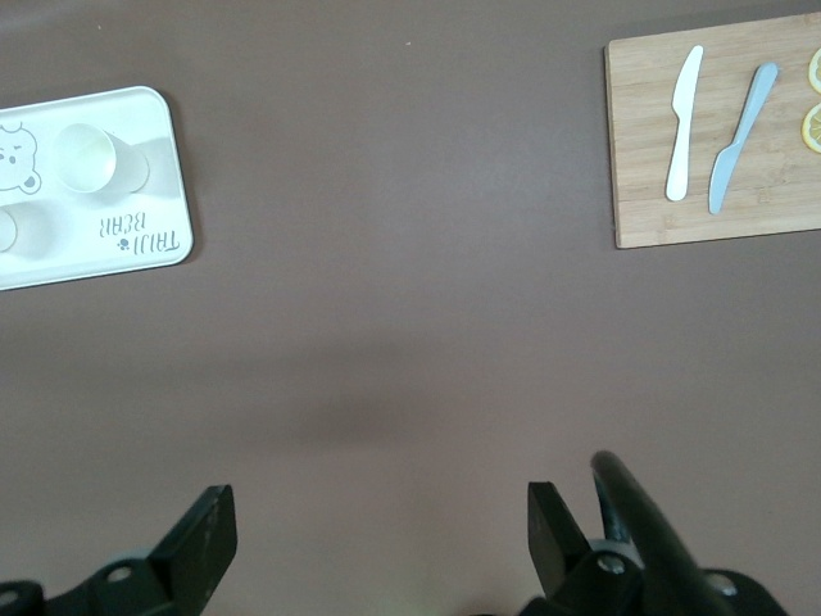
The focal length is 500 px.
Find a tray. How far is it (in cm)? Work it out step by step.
Position in the image: (72, 234)
Edge pixels: (70, 98), (98, 275)
Apparent span = √((98 − 70)² + (275 − 98)²) = 179 px
Actual span ≈ 22.5 cm
Depth = focal length × actual span ÷ apparent span = 500 × 22.5 ÷ 179 = 62.8 cm
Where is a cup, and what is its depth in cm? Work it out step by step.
Position in the image: (95, 161)
Edge pixels: (54, 158), (145, 158)
Apparent span = 145 − 54 = 91 px
Actual span ≈ 10.5 cm
Depth = focal length × actual span ÷ apparent span = 500 × 10.5 ÷ 91 = 57.7 cm
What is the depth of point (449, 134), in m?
0.601
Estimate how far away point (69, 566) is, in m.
0.700
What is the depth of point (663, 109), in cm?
56.9
